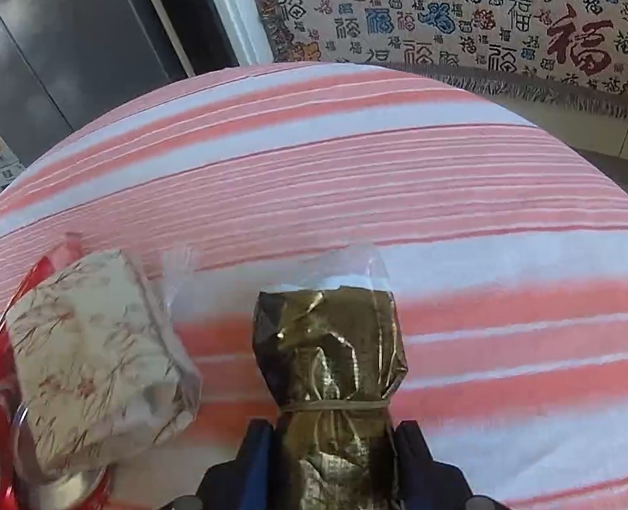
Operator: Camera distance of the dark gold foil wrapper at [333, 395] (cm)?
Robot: Somewhere near 9.6 centimetres.
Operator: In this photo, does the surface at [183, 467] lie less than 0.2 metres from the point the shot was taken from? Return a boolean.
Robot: True
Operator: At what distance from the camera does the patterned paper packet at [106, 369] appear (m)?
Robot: I'd estimate 0.101 metres.
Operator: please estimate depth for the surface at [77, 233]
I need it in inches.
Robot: Its depth is about 7.8 inches.
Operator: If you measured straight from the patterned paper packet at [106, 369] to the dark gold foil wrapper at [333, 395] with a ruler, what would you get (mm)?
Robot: They're about 66 millimetres apart.
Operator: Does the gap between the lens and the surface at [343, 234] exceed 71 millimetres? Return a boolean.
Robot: True
